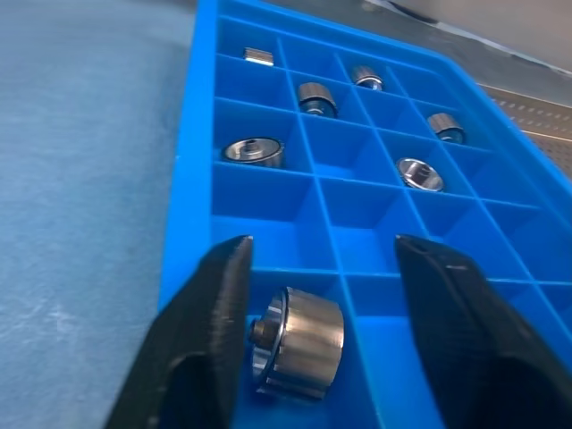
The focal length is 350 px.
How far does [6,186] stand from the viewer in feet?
0.51

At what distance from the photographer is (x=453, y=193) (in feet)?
0.70

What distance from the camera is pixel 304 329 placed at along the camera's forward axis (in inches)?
4.35

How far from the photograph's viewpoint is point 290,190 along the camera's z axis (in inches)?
6.74

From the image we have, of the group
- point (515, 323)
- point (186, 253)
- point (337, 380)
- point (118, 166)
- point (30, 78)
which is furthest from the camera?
point (30, 78)

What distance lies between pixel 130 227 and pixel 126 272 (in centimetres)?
2.4

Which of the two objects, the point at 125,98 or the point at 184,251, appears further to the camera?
the point at 125,98

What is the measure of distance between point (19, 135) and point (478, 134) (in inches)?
11.85

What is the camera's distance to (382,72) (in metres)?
0.31

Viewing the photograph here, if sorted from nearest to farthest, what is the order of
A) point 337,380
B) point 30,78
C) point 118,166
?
point 337,380, point 118,166, point 30,78

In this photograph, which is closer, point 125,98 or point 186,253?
point 186,253

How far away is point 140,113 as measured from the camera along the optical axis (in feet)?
0.72

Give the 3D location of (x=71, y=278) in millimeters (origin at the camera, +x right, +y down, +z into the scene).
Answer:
(-85, 23, 135)

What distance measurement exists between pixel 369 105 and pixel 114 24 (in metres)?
0.24

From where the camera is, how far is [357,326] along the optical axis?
120 mm

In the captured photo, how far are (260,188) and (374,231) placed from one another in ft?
0.24

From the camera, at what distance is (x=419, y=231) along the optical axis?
168 mm

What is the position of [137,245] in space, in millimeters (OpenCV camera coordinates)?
(-67, 12, 155)

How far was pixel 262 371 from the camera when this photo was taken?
0.372ft

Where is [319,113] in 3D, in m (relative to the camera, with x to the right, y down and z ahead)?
(0.022, -0.072, 0.233)

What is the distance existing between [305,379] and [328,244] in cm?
5.4

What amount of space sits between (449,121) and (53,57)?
0.968ft

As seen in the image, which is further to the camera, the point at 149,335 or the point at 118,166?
the point at 118,166
